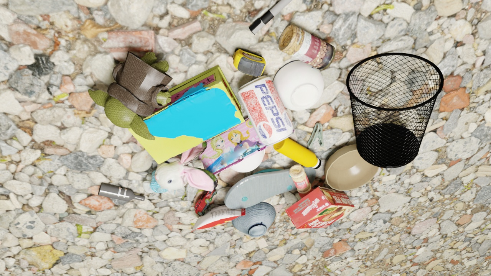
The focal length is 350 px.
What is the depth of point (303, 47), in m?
0.687
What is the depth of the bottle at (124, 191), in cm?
88.8
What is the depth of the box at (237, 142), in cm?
81.7
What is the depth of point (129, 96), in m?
0.631
